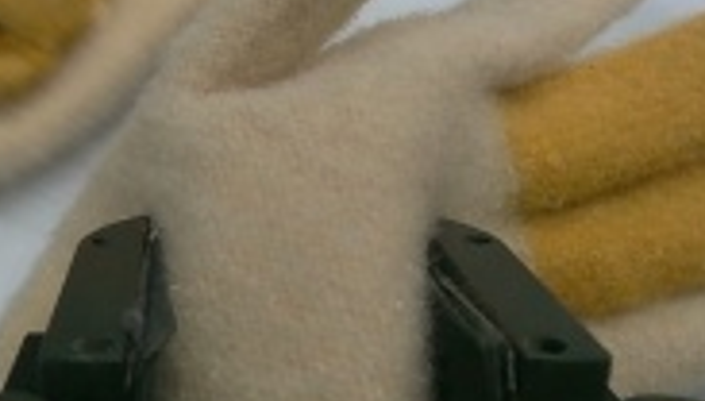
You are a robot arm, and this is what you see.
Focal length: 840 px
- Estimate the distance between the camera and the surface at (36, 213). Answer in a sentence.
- From the lens, the surface at (36, 213) is about 15.3 cm away.
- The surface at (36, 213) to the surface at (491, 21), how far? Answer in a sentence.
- The surface at (36, 213) and the surface at (491, 21) are 8.9 cm apart.
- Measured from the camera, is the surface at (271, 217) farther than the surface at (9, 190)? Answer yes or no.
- no
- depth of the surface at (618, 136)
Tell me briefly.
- The camera depth at the surface at (618, 136) is 11.8 cm.
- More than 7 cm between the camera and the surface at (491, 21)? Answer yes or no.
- yes
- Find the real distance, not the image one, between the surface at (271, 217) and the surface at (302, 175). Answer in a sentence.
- The surface at (271, 217) and the surface at (302, 175) sit about 0.6 cm from each other.
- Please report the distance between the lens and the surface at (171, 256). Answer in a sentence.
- The distance from the camera to the surface at (171, 256) is 9.2 cm.
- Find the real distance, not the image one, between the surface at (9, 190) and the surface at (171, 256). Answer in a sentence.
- Measured in 3D, the distance from the surface at (9, 190) to the surface at (171, 256) is 7.8 cm.
